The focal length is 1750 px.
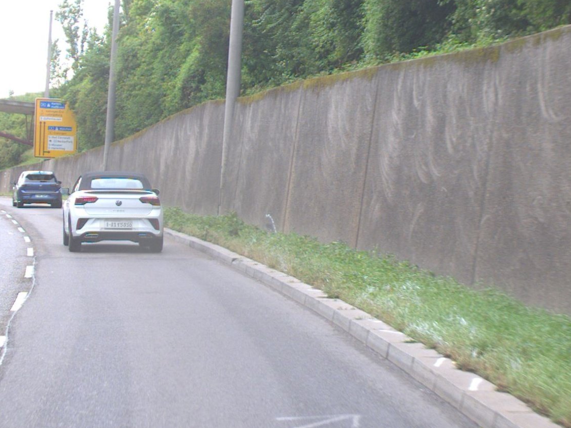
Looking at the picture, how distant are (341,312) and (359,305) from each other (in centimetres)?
21

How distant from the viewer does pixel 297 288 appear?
22260 mm

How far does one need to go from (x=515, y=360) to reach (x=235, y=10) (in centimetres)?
4121

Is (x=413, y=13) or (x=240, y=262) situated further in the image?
(x=413, y=13)

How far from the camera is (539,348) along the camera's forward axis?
1212cm

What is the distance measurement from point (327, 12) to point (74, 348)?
25.6 m

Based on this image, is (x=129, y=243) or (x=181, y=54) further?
(x=181, y=54)

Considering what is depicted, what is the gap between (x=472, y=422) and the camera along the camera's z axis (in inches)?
427

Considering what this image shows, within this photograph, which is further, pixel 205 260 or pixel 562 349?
pixel 205 260

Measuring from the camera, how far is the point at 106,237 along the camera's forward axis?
105ft

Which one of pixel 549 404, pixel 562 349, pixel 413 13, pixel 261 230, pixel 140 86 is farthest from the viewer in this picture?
pixel 140 86

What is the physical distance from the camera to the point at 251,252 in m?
30.1

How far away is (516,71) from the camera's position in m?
18.3

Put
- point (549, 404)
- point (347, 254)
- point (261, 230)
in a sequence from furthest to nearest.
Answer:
point (261, 230) > point (347, 254) > point (549, 404)

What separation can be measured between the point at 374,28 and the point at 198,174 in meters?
17.0

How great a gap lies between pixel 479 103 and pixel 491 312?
17.5 feet

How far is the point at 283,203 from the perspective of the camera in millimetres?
35805

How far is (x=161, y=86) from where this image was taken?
69541mm

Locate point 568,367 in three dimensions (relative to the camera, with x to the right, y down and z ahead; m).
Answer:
(1.85, 1.00, 11.42)

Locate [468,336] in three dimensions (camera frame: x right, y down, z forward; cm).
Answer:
(147, 97, 1401)

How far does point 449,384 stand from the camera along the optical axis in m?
12.1

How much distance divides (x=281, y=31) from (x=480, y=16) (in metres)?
19.8

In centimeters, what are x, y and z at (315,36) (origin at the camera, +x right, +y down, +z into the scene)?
(74, -431, 4266)
